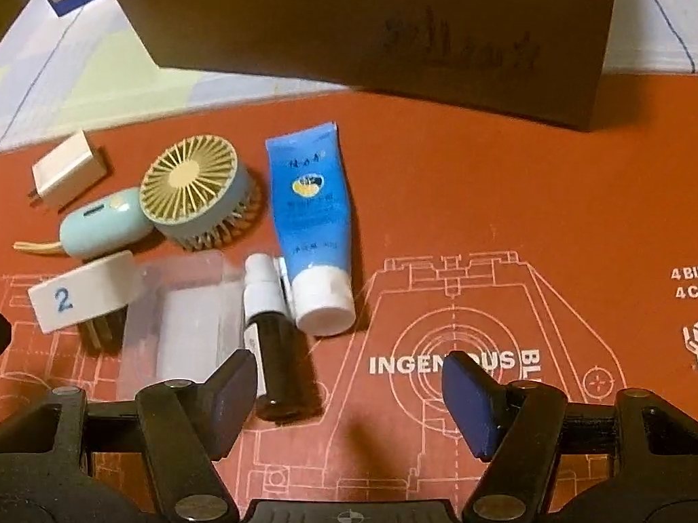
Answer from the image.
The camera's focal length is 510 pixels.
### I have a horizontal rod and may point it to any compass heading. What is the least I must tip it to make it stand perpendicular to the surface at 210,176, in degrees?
88 degrees

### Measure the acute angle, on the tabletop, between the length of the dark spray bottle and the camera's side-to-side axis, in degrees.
77 degrees

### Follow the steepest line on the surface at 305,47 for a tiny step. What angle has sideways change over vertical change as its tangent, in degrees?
2 degrees

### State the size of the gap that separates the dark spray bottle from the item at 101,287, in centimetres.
6 cm

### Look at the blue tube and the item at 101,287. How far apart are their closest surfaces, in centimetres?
7 cm

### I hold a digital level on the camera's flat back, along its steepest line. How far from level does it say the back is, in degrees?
30 degrees

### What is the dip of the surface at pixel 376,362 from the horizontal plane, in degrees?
0 degrees

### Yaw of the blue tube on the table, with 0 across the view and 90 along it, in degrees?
81 degrees

